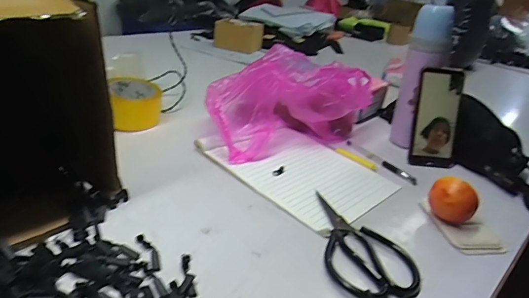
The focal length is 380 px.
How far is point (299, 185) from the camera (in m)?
0.586
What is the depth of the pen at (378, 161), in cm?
64.2
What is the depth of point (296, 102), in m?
0.620
